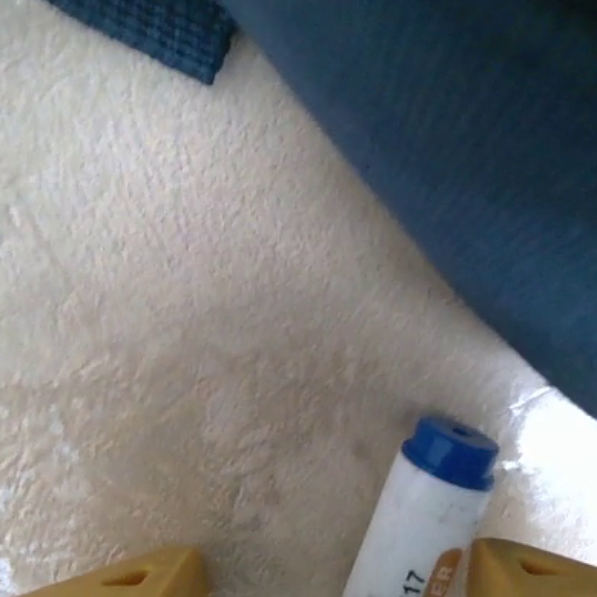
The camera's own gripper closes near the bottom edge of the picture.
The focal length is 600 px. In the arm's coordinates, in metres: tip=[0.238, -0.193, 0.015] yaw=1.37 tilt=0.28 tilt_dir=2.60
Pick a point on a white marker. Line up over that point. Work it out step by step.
White marker: pixel (392, 585)
Spot straight below the gripper: (328, 566)
Offset right in the image ≈ 0.009 m
Offset up in the image ≈ 0.002 m
Image right, in the arm's axes = (cos(yaw), sin(yaw)) = (cos(1.37), sin(1.37)) = (0.199, 0.980)
Image up, in the arm's axes = (-sin(yaw), cos(yaw)) = (-0.980, 0.199)
Move = offset right × image right + offset up × image up = 0.009 × (0.199, 0.980) + 0.002 × (-0.980, 0.199) = (0.000, 0.009) m
New position = tip + move = (0.238, -0.193) + (0.000, 0.009) = (0.238, -0.184) m
Length of the move = √(0.000² + 0.009²) = 0.009 m
Lined up to begin with (within 0.02 m)? 0.009 < 0.02, so yes
